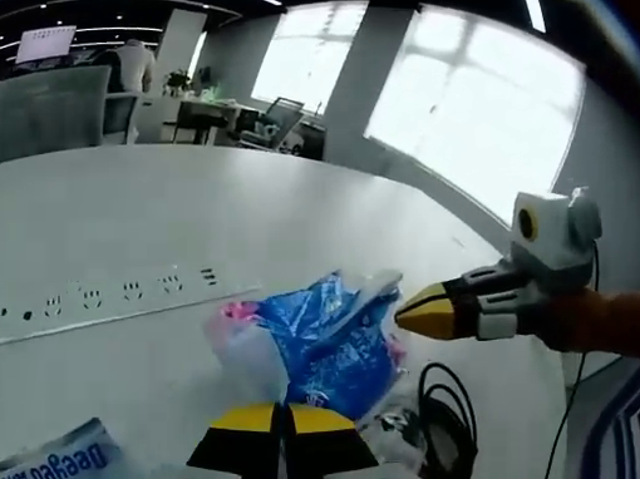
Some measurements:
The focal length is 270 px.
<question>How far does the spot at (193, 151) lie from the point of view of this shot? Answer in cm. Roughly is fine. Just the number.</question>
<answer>61</answer>
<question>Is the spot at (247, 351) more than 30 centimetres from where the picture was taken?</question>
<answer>No</answer>
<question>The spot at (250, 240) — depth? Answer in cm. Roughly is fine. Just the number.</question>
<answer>35</answer>
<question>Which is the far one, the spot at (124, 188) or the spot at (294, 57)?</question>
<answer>spot at (294, 57)</answer>
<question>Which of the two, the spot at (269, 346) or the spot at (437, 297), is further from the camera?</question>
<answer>spot at (437, 297)</answer>
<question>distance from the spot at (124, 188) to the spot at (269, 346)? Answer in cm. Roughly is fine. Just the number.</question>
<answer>41</answer>
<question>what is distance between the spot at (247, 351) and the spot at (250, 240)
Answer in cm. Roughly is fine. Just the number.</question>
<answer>25</answer>
